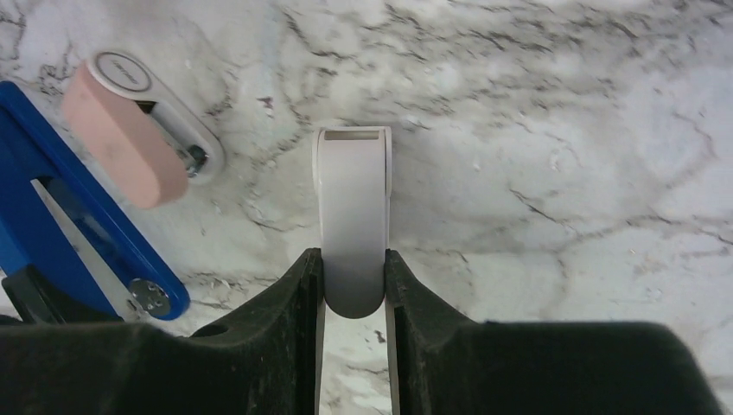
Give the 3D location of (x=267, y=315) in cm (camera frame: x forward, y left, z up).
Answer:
(8.2, 2.2, -2.3)

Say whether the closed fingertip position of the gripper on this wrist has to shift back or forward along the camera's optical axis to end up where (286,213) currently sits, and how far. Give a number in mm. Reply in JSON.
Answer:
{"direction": "forward", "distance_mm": 37}

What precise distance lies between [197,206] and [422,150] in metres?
0.121

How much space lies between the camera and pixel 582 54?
0.128m

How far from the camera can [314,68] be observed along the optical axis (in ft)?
0.494

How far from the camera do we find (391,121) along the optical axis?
154 mm

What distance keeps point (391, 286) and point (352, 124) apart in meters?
0.079

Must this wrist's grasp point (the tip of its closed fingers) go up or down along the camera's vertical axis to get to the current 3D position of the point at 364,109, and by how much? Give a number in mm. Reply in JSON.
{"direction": "up", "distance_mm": 60}

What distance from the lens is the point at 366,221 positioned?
12.8 centimetres

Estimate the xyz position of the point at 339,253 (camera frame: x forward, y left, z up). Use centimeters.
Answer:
(13.0, 1.0, -1.5)

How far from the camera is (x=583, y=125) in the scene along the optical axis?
138 mm

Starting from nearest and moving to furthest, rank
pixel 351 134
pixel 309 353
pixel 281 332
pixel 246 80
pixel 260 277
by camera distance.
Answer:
1. pixel 281 332
2. pixel 309 353
3. pixel 351 134
4. pixel 246 80
5. pixel 260 277

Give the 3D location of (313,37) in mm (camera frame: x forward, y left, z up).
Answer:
(145, 21, 67)

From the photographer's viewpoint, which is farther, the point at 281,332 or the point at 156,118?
the point at 156,118

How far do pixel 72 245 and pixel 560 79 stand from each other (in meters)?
0.234

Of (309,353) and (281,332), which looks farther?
(309,353)

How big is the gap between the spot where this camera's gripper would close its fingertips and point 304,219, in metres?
0.047

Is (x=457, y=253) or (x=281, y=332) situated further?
(x=457, y=253)

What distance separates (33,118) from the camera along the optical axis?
0.619 ft

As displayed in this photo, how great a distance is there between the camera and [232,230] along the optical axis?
199 millimetres

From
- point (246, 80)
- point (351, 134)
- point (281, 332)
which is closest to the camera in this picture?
point (281, 332)

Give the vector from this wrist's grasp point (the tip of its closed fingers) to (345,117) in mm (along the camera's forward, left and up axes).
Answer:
(8, 5, 58)

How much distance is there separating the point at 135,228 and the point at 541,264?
217 mm

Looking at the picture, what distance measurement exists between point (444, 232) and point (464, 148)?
4.0 centimetres

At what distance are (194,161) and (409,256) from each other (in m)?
0.108

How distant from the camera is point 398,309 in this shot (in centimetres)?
8.7

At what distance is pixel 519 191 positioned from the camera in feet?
0.509
